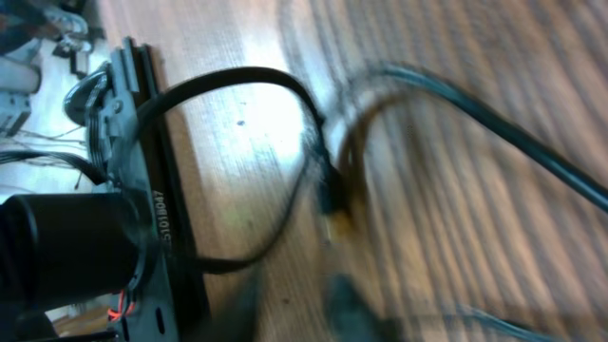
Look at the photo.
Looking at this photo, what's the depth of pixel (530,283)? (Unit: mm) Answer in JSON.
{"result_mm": 112}
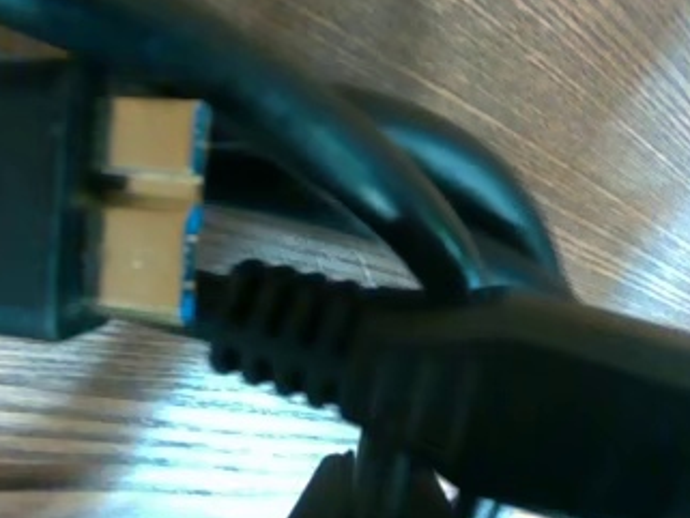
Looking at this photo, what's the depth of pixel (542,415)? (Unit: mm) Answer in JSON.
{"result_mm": 79}
